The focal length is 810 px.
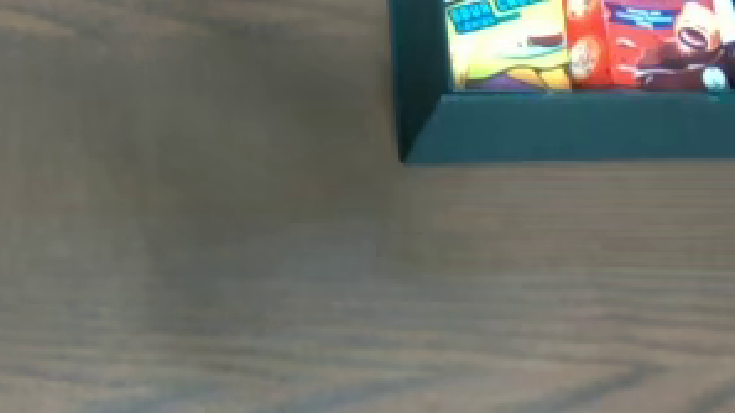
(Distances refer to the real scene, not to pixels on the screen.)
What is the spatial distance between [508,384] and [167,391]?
161 mm

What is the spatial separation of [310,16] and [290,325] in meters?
0.164

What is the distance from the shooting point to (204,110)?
1.326ft

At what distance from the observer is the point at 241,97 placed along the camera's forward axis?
1.343ft

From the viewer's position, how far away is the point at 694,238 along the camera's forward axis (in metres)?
0.425

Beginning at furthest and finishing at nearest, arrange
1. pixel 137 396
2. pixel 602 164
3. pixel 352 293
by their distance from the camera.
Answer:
1. pixel 602 164
2. pixel 352 293
3. pixel 137 396

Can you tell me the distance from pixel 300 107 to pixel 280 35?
1.63 inches

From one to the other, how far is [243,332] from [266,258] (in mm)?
38

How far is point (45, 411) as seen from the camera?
34.7 cm

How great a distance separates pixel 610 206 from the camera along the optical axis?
423mm

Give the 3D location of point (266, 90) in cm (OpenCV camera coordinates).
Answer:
(-5.2, -5.9, 41.3)

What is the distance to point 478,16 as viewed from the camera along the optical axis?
0.404 meters

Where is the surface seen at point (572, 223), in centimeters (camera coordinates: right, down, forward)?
(10.2, 0.9, 41.7)

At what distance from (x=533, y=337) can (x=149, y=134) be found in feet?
0.698

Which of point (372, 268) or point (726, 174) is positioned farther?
point (726, 174)

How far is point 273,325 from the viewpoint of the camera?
376 mm

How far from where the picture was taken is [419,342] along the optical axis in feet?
1.264

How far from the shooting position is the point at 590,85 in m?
0.401

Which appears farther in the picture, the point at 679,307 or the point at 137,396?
the point at 679,307

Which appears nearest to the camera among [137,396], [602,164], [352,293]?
[137,396]

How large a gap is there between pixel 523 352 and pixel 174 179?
189 mm

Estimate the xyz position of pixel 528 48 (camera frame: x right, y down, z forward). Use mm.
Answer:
(76, -75, 402)
